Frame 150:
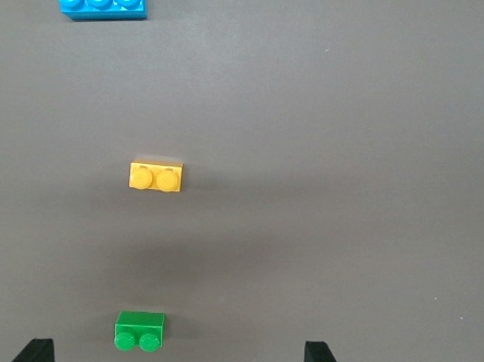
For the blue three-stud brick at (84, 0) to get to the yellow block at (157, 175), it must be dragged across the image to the right.
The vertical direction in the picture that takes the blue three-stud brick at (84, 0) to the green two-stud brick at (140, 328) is down.
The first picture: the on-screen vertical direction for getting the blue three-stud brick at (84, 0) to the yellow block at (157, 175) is down
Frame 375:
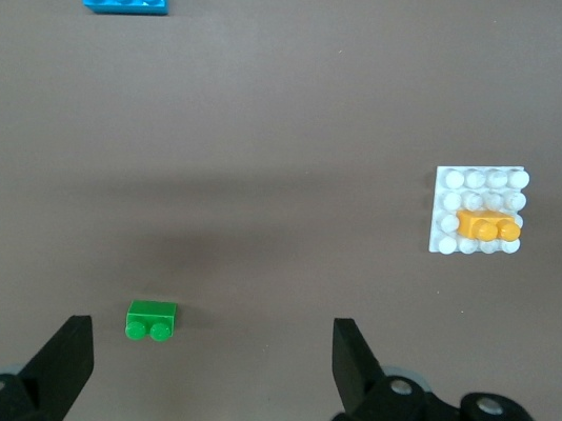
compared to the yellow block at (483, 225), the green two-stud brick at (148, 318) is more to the left in this shot.
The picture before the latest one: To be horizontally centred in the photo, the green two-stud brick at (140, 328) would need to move right.
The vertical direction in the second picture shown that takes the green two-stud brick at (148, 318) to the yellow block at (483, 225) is up.
